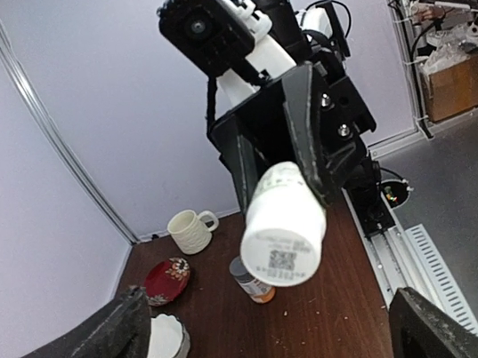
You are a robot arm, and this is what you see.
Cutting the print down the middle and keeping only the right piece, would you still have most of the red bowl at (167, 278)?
no

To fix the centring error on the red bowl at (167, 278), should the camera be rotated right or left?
left

